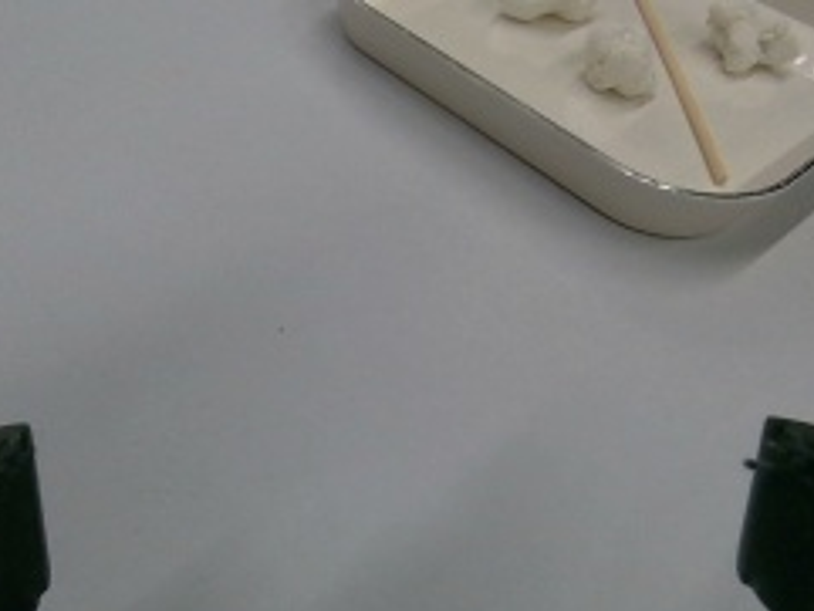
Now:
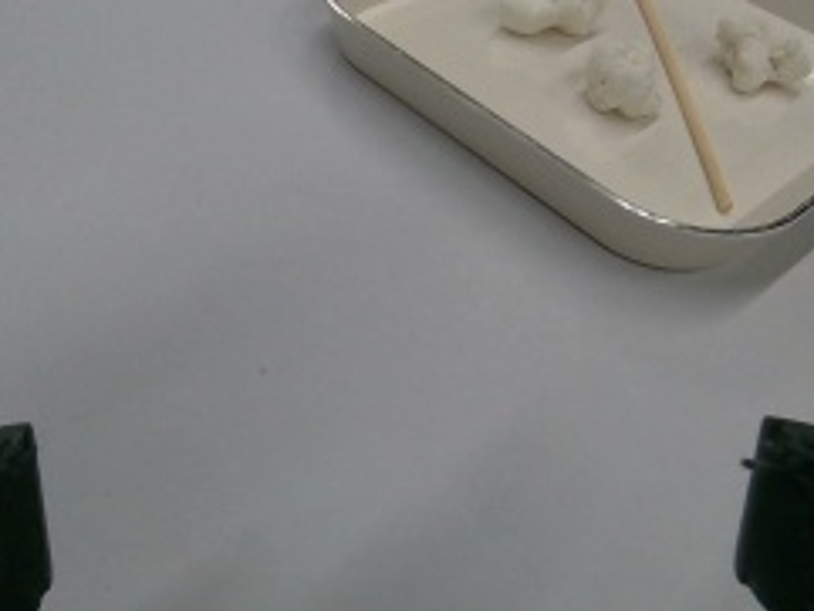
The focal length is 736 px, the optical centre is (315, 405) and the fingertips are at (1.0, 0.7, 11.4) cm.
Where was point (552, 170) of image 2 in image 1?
[554, 142]
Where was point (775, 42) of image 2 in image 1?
[763, 25]
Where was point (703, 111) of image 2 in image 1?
[696, 92]
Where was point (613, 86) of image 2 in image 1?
[610, 65]
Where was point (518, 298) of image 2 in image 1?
[524, 265]
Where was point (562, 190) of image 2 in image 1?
[564, 162]
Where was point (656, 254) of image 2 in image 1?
[656, 222]
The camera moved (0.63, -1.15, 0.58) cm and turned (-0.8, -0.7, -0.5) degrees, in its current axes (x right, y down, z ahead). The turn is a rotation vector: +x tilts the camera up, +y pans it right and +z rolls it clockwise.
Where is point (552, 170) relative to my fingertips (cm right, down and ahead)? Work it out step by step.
Match in image 1: (554, 142)
Lens distortion: small
Corrected for the turn = (554, 142) rotated by (0.8, 0.7, 0.5) degrees = (568, 131)
Disparity in y = 131 - 170 = -39 px
Pixels from centre = 131 - 405 = -274 px
Depth = (focal length × move down - pixels from centre × move ahead) / disparity = (736 × (-1.15) - (-274) × 0.58) / (-39) = (-846.4 - (-158.92)) / (-39) = -687.48 / (-39) = 17.6 cm
Right of the camera = (x - centre x) × depth / focal length = (552 - 315) × 17.6 / 736 = 5.7 cm
Down from the camera = (y - centre y) × depth / focal length = (170 - 405) × 17.6 / 736 = -5.6 cm
From the fingertips = (right, down, depth) - fingertips = (5.7, -5.6, 17.6) - (1.0, 0.7, 11.4) = (4.7, -6.3, 6.2) cm
Would closing now pinch that exact spot? no
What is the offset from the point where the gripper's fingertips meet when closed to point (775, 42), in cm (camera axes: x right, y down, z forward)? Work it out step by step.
Match in image 1: (763, 25)
Lens distortion: small
Corrected for the turn = (763, 25) rotated by (0.8, 0.7, 0.5) degrees = (782, 13)
Disparity in y = 13 - 42 = -29 px
Pixels from centre = 13 - 405 = -392 px
Depth = (focal length × move down - pixels from centre × move ahead) / disparity = (736 × (-1.15) - (-392) × 0.58) / (-29) = (-846.4 - (-227.36)) / (-29) = -619.04 / (-29) = 21.3 cm
Right of the camera ≈ 13.5 cm
Down from the camera ≈ -10.7 cm
From the fingertips = (right, down, depth) - fingertips = (13.5, -10.7, 21.3) - (1.0, 0.7, 11.4) = (12.5, -11.4, 9.9) cm
Would closing now pinch that exact spot? no
